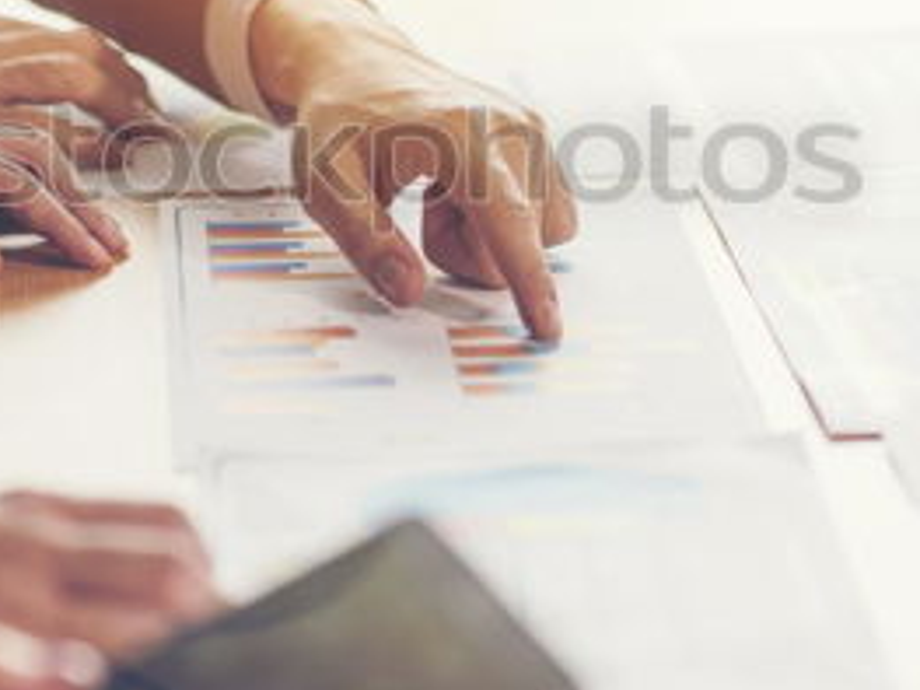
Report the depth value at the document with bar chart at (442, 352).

1.30 meters.

